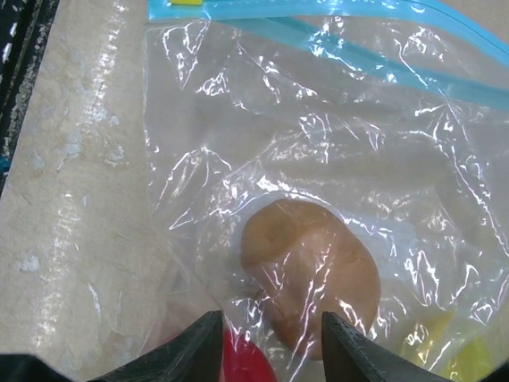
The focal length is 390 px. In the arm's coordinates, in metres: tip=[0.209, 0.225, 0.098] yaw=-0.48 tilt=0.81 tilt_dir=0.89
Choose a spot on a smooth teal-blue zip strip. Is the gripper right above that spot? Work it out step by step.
Smooth teal-blue zip strip: at (456, 26)
Going straight down, the gripper lands at: (242, 289)
Offset right in the picture ≈ 0.156 m
Offset up in the picture ≈ 0.183 m
Picture right, in the arm's axes = (cos(yaw), sin(yaw)) = (cos(-0.48), sin(-0.48)) = (0.887, -0.462)
Picture up, in the arm's axes = (-sin(yaw), cos(yaw)) = (0.462, 0.887)
Move = offset right × picture right + offset up × picture up = 0.156 × (0.887, -0.462) + 0.183 × (0.462, 0.887) = (0.223, 0.090) m
New position = tip + move = (0.209, 0.225) + (0.223, 0.090) = (0.432, 0.315) m
Distance to move = √(0.223² + 0.090²) = 0.240 m
Lined up (within 0.02 m)? 0.240 ≥ 0.02, so no
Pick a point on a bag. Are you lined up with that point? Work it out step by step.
Bag: at (383, 118)
Going straight down, the gripper lands at: (242, 289)
Offset right in the picture ≈ 0.098 m
Offset up in the picture ≈ 0.111 m
Picture right, in the arm's axes = (cos(yaw), sin(yaw)) = (cos(-0.48), sin(-0.48)) = (0.887, -0.462)
Picture up, in the arm's axes = (-sin(yaw), cos(yaw)) = (0.462, 0.887)
Move = offset right × picture right + offset up × picture up = 0.098 × (0.887, -0.462) + 0.111 × (0.462, 0.887) = (0.138, 0.053) m
New position = tip + move = (0.209, 0.225) + (0.138, 0.053) = (0.347, 0.278) m
Distance to move = √(0.138² + 0.053²) = 0.148 m
Lined up (within 0.02 m)? 0.148 ≥ 0.02, so no
